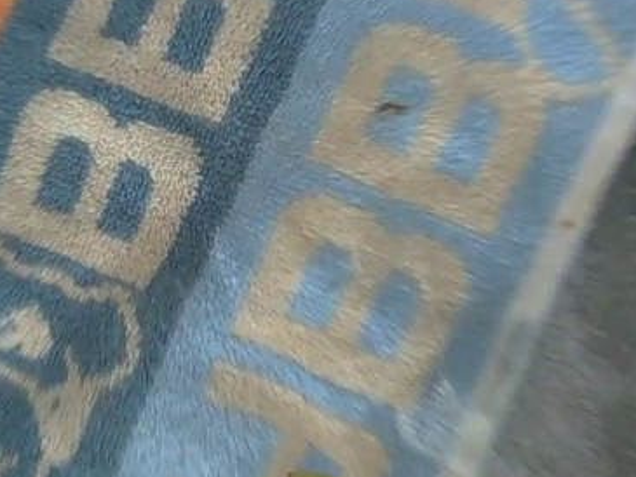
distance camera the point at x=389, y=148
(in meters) The depth is 0.148 meters.
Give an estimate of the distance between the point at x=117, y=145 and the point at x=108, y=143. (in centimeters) Estimated: 0.2 centimeters.
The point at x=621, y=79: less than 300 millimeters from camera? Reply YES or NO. YES
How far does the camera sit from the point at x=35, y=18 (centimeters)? Roughly 15.0 centimeters.
